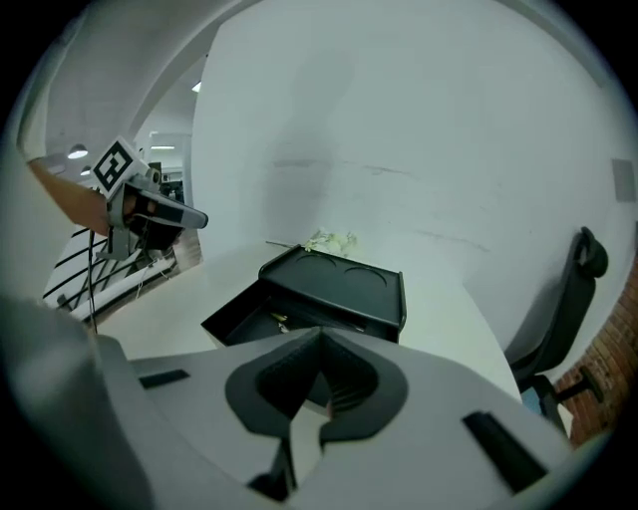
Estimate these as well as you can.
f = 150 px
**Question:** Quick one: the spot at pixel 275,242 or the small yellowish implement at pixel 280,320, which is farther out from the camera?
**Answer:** The spot at pixel 275,242.

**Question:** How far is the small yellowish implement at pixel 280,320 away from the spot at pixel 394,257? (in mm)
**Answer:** About 400mm.

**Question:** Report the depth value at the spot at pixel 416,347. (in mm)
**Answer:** About 217mm.

